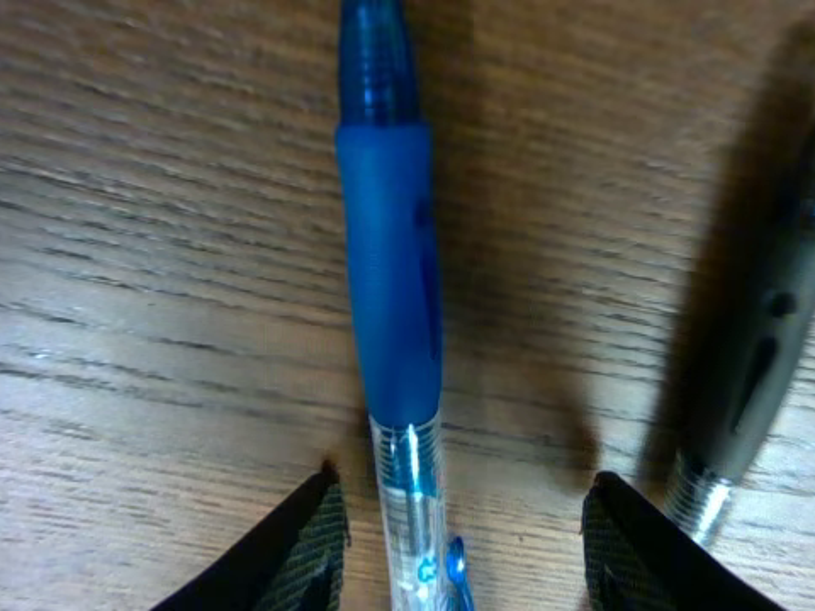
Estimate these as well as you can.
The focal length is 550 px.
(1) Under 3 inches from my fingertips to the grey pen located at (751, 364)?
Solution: yes
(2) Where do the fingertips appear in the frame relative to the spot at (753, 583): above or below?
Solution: above
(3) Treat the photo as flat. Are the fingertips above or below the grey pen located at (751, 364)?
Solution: below
